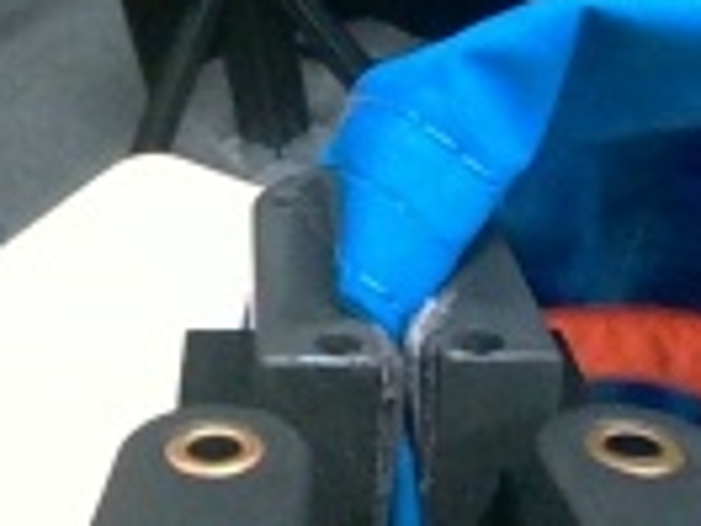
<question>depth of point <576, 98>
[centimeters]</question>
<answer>Point <576, 98> sits about 9.2 cm away.</answer>
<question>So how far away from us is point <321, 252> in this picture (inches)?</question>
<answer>Close to 3.8 in.</answer>
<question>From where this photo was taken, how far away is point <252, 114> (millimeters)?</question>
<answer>Maybe 1676 mm.</answer>
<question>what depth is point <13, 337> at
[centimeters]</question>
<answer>I'd say 52.9 cm.</answer>
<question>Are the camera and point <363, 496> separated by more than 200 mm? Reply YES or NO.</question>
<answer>NO</answer>
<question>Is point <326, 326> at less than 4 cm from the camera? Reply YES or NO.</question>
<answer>NO</answer>
